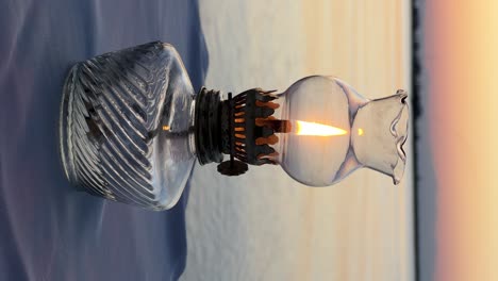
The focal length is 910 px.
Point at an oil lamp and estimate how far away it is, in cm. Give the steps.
Location: (181, 128)
Opposite edges: (60, 125), (404, 134)
Apparent size = sqrt((404 - 60)^2 + (134 - 125)^2) = 344 px
Real size ≈ 19.8 cm
Depth = focal length * real size / apparent size = 910 * 19.8 / 344 = 52.4 cm
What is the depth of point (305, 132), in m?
0.552
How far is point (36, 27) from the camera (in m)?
0.467
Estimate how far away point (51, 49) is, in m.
0.485
